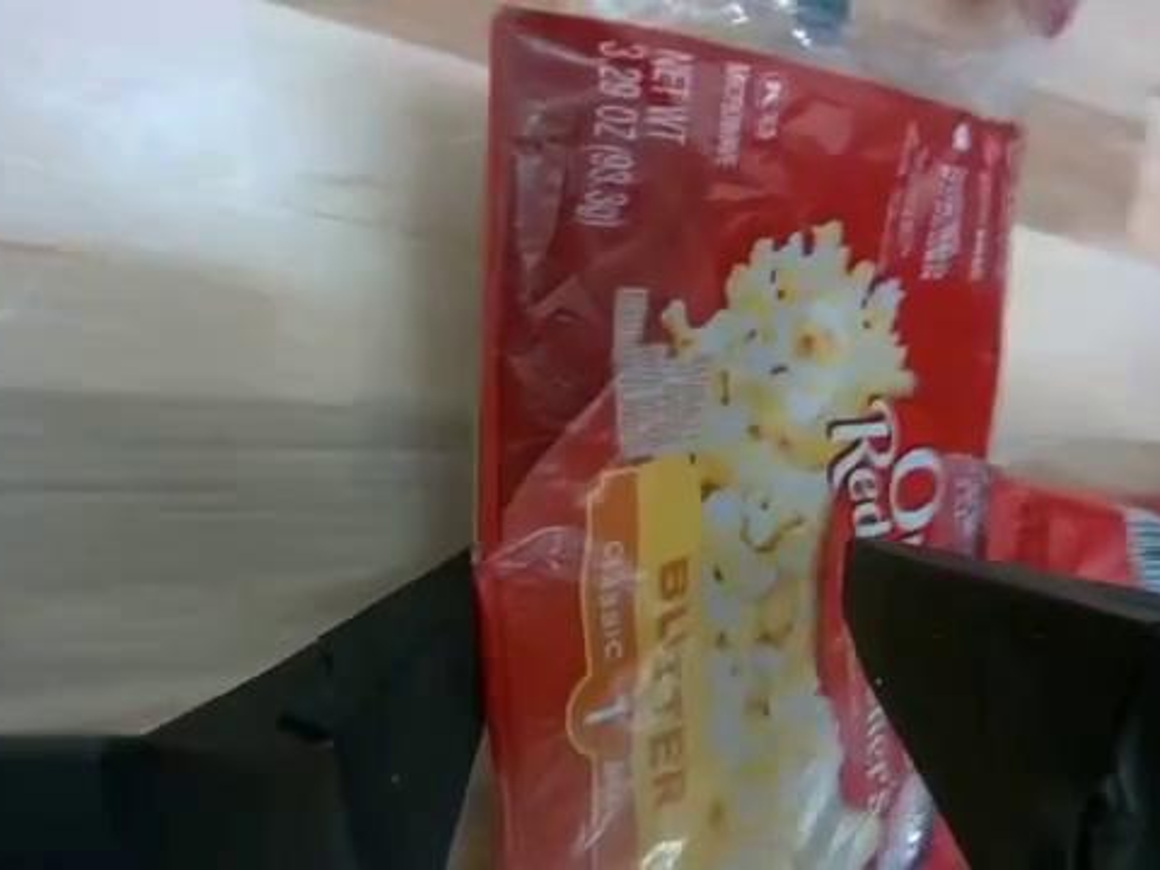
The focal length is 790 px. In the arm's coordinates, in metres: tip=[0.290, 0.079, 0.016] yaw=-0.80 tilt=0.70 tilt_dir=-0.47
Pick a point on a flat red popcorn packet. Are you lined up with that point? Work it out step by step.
Flat red popcorn packet: at (743, 460)
Going straight down, the gripper lands at: (664, 578)
Gap right in the picture: about 0.003 m
Gap up in the picture: about 0.018 m
Picture right, in the arm's axes = (cos(yaw), sin(yaw)) = (cos(-0.80), sin(-0.80)) = (0.697, -0.717)
Picture up, in the arm's axes = (-sin(yaw), cos(yaw)) = (0.717, 0.697)
Move = gap right * picture right + gap up * picture up = 0.003 * (0.697, -0.717) + 0.018 * (0.717, 0.697) = (0.015, 0.010) m
Target = tip + move = (0.290, 0.079) + (0.015, 0.010) = (0.305, 0.089) m
Length of the move = sqrt(0.015^2 + 0.010^2) = 0.018 m
Lined up (within 0.02 m)? 0.018 < 0.02, so yes
